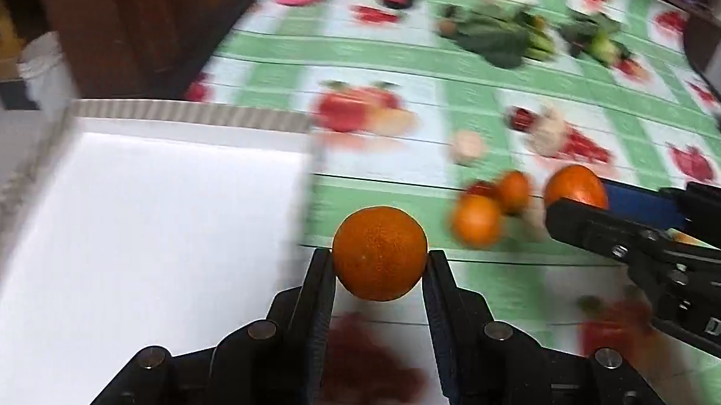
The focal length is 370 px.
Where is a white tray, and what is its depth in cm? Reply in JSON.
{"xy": [140, 237], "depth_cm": 20.4}
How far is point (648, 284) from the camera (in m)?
0.094
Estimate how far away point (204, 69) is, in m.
0.340
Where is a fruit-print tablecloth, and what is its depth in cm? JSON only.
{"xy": [593, 117], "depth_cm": 35.2}
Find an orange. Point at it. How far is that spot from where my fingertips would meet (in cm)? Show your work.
Where the fingertips would meet: at (376, 270), depth ≈ 13.1 cm
Orange: at (380, 253), depth ≈ 10.9 cm
Ahead = object depth - fingertip depth = 10.9 - 13.1 = -2.2 cm
Right of the fingertips ≈ 0.1 cm
Down from the fingertips ≈ -1.1 cm
Total distance = √(ahead² + right² + down²) = √((-2.2)² + 0.1² + (-1.1)²) = 2.5 cm
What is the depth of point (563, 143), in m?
0.317
